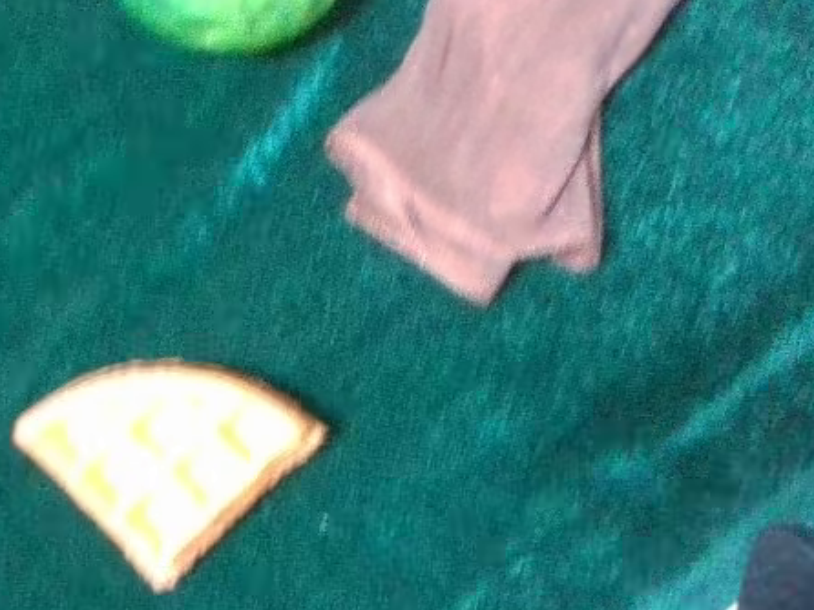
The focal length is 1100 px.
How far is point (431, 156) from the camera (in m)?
0.420
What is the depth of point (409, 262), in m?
0.444
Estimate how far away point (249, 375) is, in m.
0.441
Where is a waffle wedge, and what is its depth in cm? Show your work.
Location: (170, 461)
Endpoints: (86, 512), (234, 371)
Span in the image = √((234 - 86)² + (512 - 371)²) = 204 px
Actual span ≈ 7.8 cm
Depth = focal length · actual span / span in the image = 1100 · 7.8 / 204 = 42.1 cm
